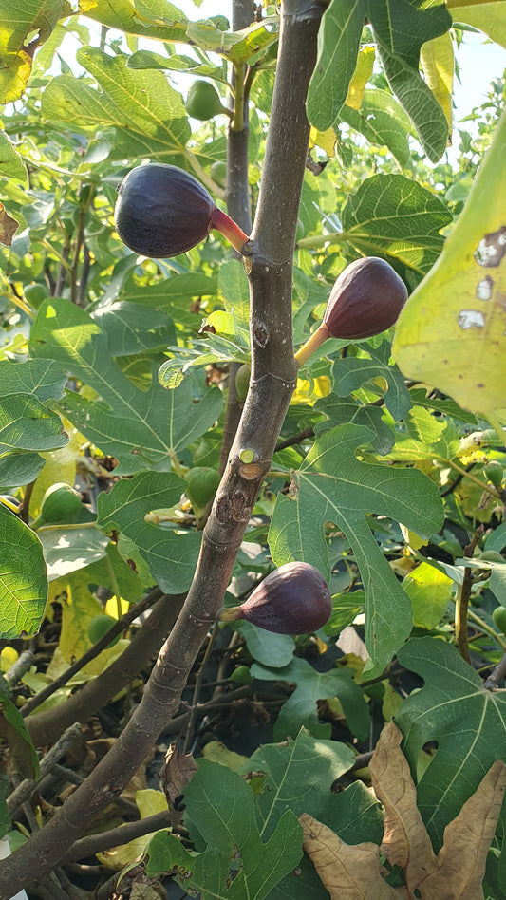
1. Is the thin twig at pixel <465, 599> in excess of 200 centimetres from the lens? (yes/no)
no
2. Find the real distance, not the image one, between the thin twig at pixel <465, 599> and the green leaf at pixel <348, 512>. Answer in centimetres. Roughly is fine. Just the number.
16
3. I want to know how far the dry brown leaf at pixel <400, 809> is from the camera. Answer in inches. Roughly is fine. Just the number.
26
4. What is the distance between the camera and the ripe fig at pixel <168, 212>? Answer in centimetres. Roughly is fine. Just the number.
49
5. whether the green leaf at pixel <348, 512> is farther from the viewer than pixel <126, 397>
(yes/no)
no
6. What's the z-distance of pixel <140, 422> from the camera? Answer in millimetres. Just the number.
804
